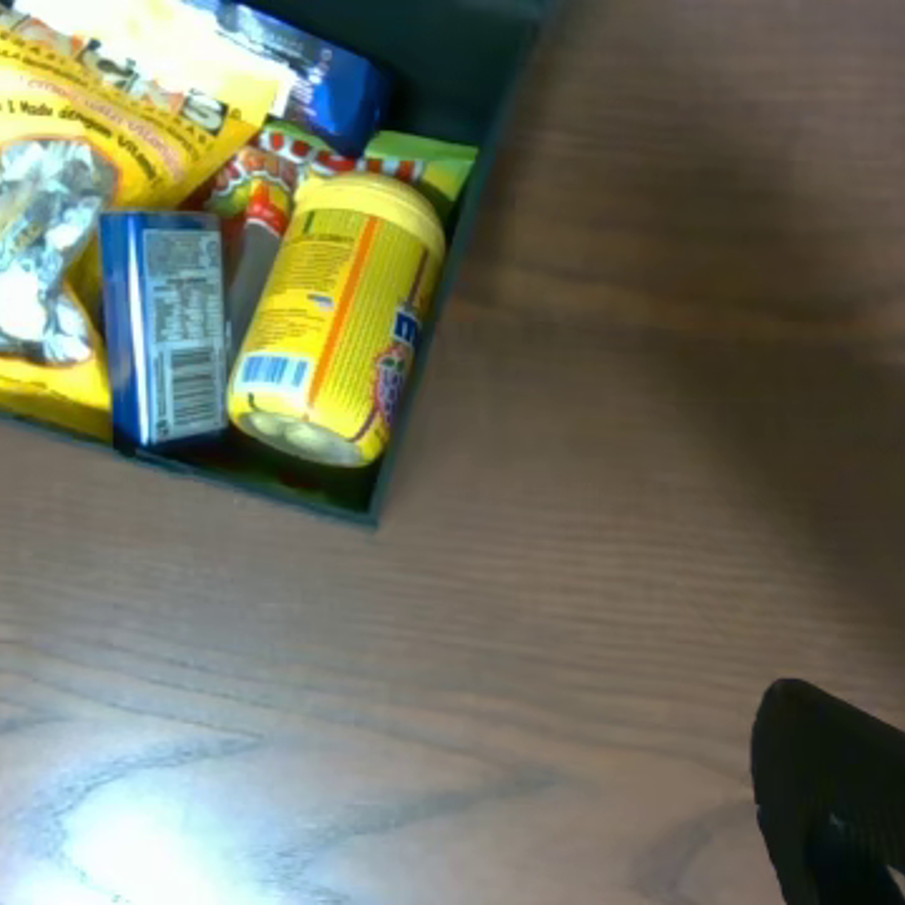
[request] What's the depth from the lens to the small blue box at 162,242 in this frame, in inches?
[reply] 10.3
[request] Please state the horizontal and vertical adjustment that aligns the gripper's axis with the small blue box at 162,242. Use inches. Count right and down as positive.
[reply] -2.4, -0.9
